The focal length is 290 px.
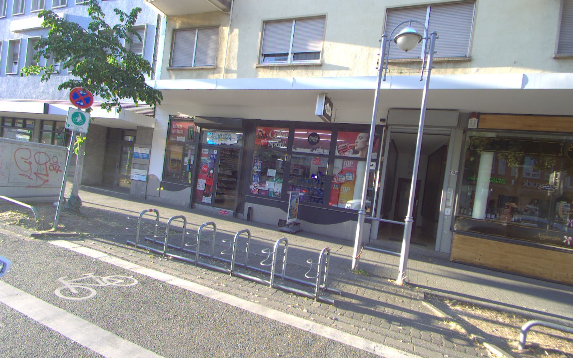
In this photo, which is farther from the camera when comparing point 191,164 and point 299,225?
point 191,164

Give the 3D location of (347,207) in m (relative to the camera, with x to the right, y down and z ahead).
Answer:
(1.76, 0.57, 8.63)

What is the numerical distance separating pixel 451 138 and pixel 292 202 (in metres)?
4.50

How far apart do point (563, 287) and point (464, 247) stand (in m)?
1.95

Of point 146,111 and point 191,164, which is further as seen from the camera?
point 146,111

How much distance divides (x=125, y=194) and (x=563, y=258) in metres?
14.0

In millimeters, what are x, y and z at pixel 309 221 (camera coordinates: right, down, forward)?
(650, 1014, 8983)

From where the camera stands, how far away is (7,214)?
20.9 feet

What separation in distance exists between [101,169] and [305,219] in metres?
10.7

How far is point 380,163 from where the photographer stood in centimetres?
821

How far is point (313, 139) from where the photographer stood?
8954 mm

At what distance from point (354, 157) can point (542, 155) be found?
14.1 feet

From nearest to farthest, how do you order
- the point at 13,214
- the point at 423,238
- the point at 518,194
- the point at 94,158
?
1. the point at 13,214
2. the point at 423,238
3. the point at 94,158
4. the point at 518,194

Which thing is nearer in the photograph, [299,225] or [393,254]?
[393,254]

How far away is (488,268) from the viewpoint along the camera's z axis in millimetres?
7025

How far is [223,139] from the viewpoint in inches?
405

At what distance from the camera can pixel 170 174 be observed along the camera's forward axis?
11274 millimetres

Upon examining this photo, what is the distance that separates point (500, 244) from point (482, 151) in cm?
219

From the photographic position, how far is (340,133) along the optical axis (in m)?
8.67

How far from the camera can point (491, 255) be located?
7081 mm

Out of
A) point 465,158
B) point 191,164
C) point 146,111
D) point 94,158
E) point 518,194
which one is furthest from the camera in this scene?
point 518,194

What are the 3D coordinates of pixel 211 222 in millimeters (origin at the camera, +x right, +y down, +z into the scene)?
(-2290, 1011, 8820)

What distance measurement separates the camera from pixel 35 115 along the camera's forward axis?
12.5 meters
